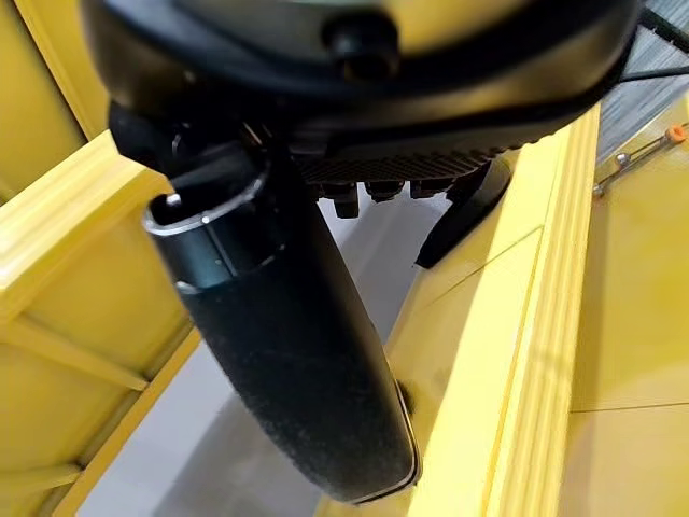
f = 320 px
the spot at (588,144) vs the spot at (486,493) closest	The spot at (486,493).
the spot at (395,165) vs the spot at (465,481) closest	The spot at (395,165).
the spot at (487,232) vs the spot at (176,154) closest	The spot at (176,154).
